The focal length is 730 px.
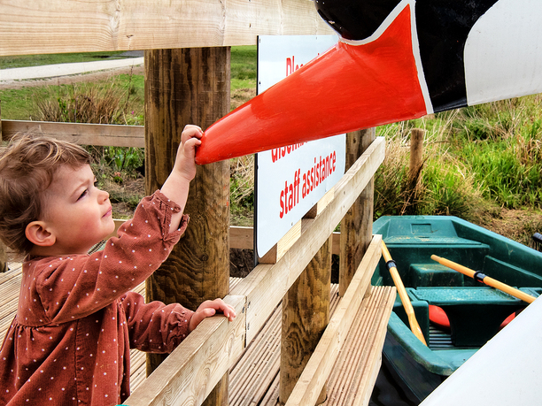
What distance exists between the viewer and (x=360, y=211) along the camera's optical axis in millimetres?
4293

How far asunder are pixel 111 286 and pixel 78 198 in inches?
10.2

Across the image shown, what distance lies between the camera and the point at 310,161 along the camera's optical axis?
8.65 feet

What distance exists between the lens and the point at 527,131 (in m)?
10.0

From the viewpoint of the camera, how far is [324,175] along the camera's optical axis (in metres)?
2.97

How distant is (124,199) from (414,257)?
3.28m

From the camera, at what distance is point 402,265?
21.2 ft

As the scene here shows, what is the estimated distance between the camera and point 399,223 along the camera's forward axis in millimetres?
6995

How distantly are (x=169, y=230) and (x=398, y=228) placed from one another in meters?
5.69

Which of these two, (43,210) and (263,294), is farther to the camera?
(263,294)

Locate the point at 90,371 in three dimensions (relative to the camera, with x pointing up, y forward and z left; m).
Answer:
(-0.34, 1.47, 0.36)

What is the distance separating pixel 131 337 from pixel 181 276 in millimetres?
185

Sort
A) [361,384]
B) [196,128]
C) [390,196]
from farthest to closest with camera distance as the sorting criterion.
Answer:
[390,196], [361,384], [196,128]

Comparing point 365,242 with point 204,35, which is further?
point 365,242

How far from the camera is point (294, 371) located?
3.28 metres

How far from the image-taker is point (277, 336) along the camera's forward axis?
4.10m

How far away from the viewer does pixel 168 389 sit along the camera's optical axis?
1.41 meters

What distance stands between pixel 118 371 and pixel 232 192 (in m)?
6.28

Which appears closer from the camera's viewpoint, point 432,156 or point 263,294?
point 263,294

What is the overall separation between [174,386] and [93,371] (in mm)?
168

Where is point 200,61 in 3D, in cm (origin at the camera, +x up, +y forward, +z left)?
(32, 170, 16)

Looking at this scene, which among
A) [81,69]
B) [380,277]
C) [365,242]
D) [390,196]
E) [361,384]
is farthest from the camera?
[81,69]

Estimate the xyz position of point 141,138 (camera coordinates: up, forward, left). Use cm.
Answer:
(41, 472, 82)
